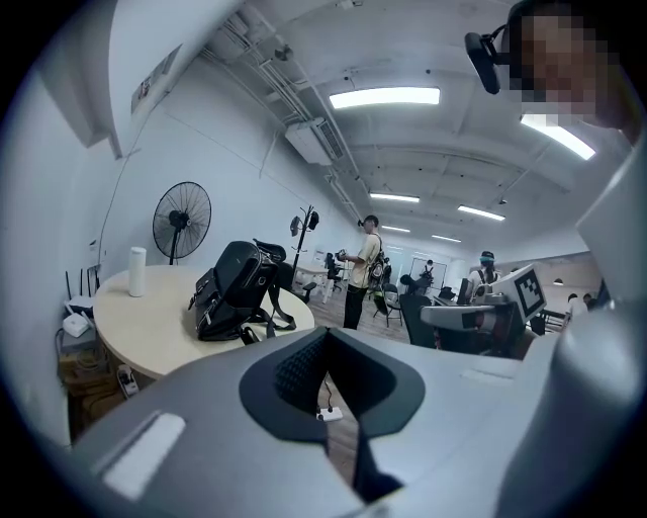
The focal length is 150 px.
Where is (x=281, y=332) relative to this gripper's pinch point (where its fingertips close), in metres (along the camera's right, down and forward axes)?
(-0.164, 0.228, 0.394)

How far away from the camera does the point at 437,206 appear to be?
13.946 ft

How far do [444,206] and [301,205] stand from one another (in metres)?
4.497

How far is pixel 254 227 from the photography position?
230.5cm

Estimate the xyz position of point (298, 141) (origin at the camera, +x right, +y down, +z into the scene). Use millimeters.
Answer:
(-442, -1930, 2207)

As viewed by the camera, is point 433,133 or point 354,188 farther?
point 354,188

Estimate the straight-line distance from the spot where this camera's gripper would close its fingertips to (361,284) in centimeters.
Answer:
185.0

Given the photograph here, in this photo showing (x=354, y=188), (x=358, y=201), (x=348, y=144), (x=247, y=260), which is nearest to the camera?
(x=247, y=260)

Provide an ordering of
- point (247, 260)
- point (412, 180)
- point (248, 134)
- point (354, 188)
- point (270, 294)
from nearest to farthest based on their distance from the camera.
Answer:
1. point (247, 260)
2. point (270, 294)
3. point (248, 134)
4. point (412, 180)
5. point (354, 188)

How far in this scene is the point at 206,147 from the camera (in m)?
1.331

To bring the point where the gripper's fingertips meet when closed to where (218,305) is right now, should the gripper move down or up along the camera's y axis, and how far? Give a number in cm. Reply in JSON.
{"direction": "down", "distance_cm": 7.8}

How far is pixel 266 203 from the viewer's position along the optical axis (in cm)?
240.4

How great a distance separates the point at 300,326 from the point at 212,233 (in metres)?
1.890

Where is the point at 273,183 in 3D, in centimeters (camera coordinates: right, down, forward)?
(-88.9, -123.4, 241.8)

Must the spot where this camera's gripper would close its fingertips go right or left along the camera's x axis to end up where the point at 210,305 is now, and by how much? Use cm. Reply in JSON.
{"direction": "left", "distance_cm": 31.0}

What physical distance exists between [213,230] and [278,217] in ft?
3.975

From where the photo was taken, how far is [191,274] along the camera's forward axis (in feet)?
2.467

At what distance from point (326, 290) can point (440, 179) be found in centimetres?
391.4

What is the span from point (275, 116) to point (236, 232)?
1.957 metres

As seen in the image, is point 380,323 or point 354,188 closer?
point 380,323

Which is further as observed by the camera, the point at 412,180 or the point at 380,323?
the point at 412,180

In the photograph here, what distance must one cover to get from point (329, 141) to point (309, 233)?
82.80 inches

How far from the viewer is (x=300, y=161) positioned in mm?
2812

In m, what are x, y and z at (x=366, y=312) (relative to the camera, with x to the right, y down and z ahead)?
(0.937, 1.293, 3.229)

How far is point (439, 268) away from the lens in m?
4.536

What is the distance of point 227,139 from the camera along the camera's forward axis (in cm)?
151.4

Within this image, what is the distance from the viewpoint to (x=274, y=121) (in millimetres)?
1978
